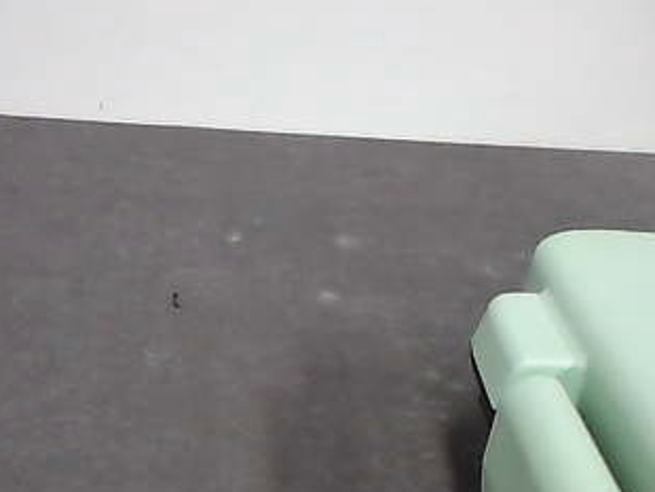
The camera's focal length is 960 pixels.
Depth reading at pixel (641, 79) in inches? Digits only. 28.6
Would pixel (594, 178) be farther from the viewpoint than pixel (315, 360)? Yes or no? Yes
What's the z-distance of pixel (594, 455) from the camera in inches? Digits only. 9.9
